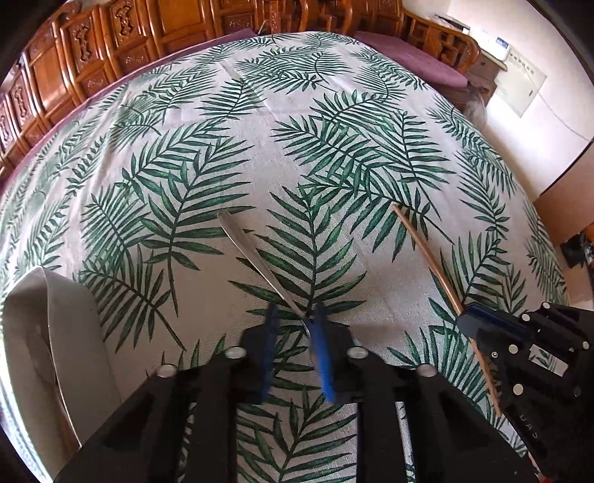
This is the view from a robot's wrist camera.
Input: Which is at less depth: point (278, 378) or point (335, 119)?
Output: Point (278, 378)
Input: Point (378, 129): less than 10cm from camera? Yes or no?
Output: No
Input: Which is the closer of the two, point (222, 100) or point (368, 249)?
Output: Point (368, 249)
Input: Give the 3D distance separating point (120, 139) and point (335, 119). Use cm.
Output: 25.5cm
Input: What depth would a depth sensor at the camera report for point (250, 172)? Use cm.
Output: 16.8cm
